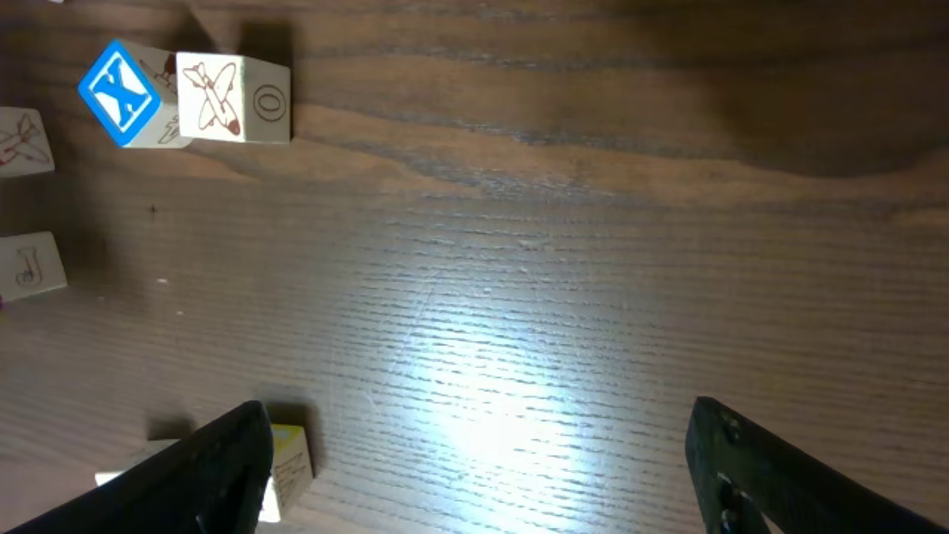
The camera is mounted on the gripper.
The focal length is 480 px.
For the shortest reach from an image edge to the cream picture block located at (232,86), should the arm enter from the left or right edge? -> Left.
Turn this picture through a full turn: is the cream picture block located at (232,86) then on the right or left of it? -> Left.
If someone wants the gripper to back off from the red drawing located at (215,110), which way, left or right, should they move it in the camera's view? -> Right.
